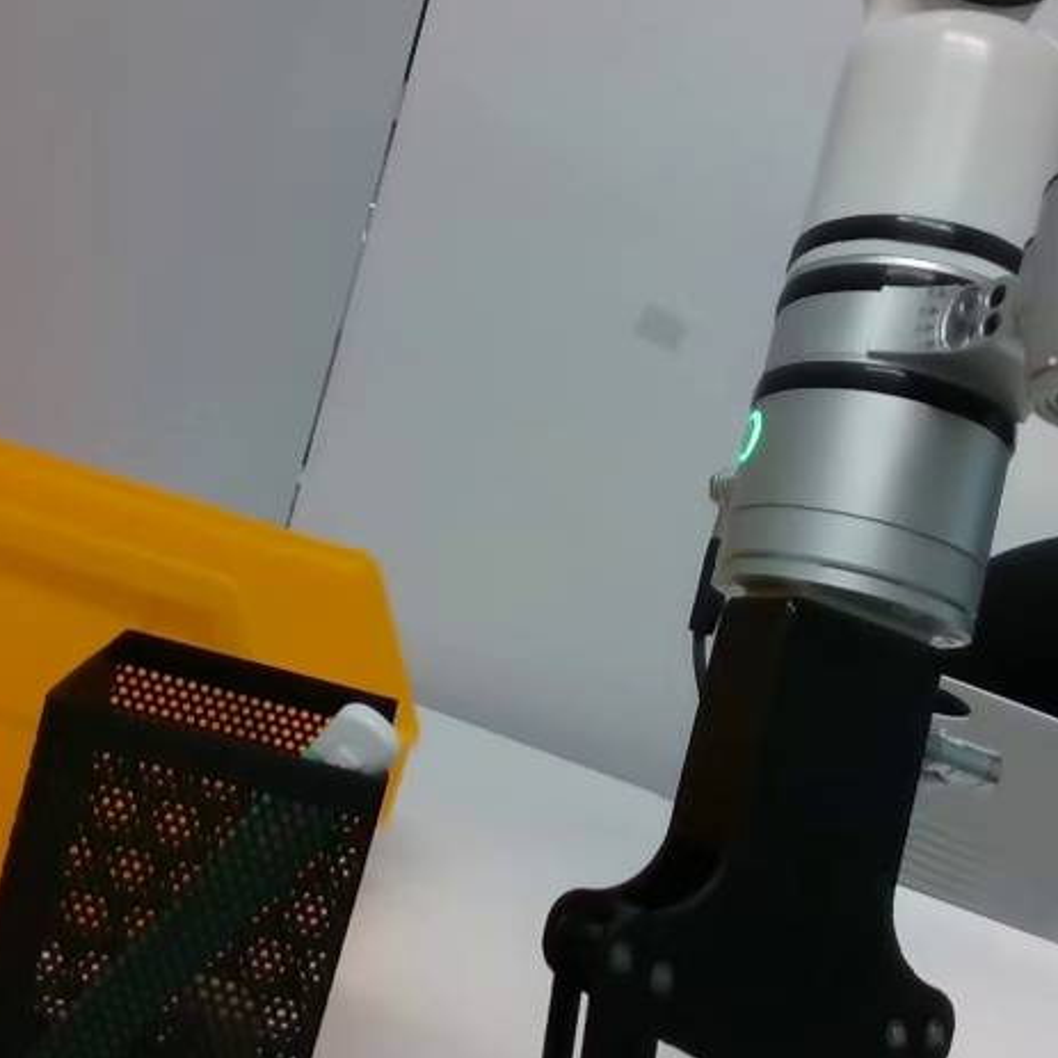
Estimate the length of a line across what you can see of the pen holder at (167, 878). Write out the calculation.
Actual size ≈ 6.9 cm
Edge pixels: (12, 836), (348, 922)
Size in pixels = √((348 − 12)² + (922 − 836)²) = 347 px
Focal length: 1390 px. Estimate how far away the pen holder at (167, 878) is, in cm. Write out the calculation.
Distance from the camera = focal length × actual size / size in pixels = 1390 × 6.9 / 347 = 27.6 cm
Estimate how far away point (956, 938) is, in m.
0.670
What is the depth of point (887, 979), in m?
0.299
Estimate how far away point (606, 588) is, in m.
0.867
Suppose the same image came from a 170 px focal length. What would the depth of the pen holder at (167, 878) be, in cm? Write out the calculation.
Distance from the camera = focal length × actual size / size in pixels = 170 × 6.9 / 347 = 3.4 cm
